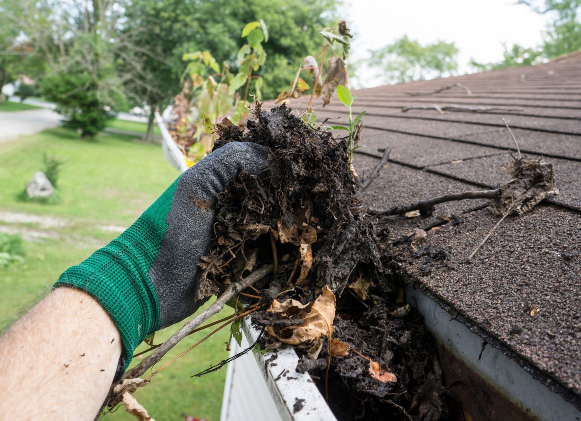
What's the distance from my viewpoint to the green and gray work glove (centimeters)? No need to be exact. Spell it out.
thirty-six centimetres
Work out how far the green and gray work glove at (x=163, y=249) is from the surface at (x=512, y=290). Report lengths in centimeters. No need to be exact. Spell it out.
twenty-four centimetres
What distance is there between the surface at (x=390, y=328) and the bare stick at (x=197, y=321) (centimeters)? No need to be exact. Spell it out.
fourteen centimetres
From where this photo was taken, how far away is the bare stick at (x=197, y=321) (centimeters)? No need to be exact. Spell it out.
thirty-four centimetres
For the surface at (x=324, y=171) and the surface at (x=512, y=290), which is farther from the camera?
the surface at (x=324, y=171)
How far is the surface at (x=324, y=171) away from the surface at (x=363, y=250) (centimeters)? No need to be exact. Spell it out.
six centimetres
